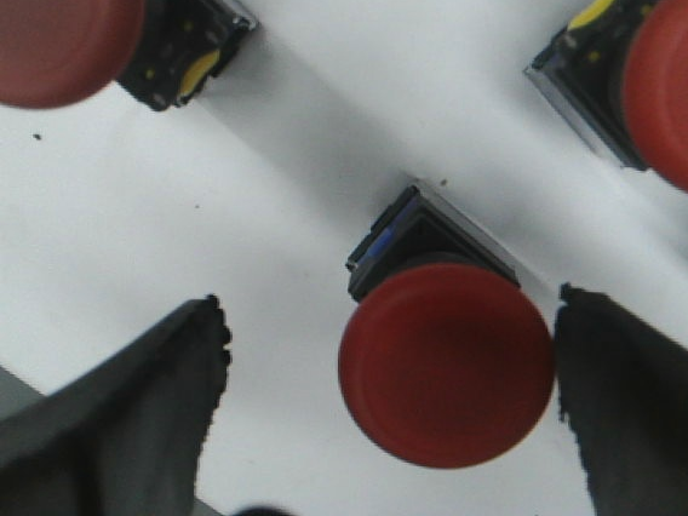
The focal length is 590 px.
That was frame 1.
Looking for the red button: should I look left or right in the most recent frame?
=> Right.
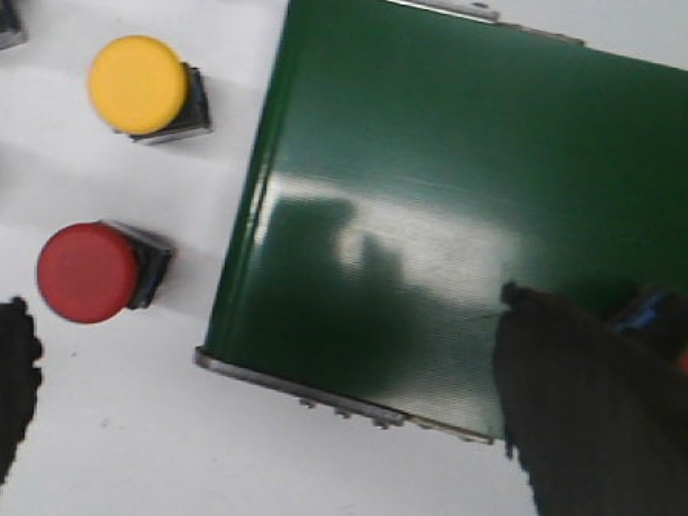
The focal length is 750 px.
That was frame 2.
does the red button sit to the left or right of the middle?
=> Left.
